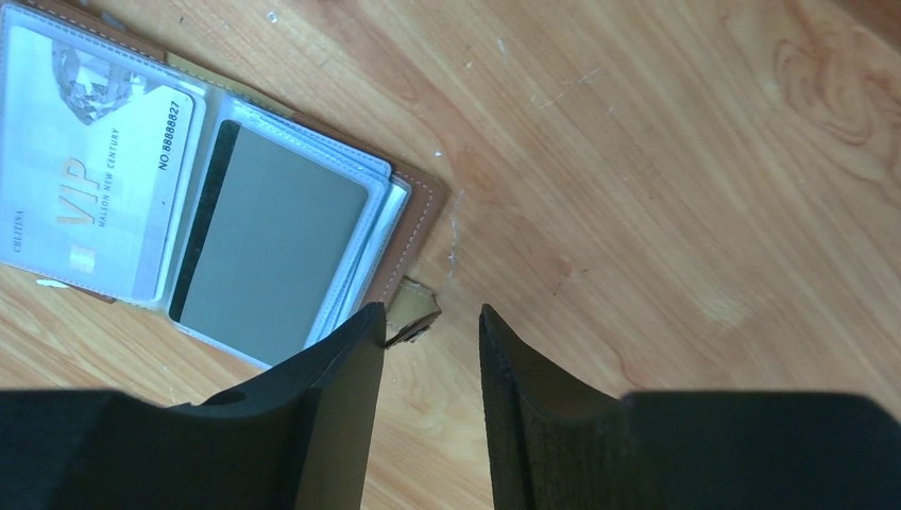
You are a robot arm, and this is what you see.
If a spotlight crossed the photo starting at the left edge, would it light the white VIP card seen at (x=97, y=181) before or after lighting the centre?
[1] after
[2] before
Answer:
2
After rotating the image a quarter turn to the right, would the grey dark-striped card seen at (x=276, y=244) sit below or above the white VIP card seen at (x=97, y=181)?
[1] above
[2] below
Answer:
2
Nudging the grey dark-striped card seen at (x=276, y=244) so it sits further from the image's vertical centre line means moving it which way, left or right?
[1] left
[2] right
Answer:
1
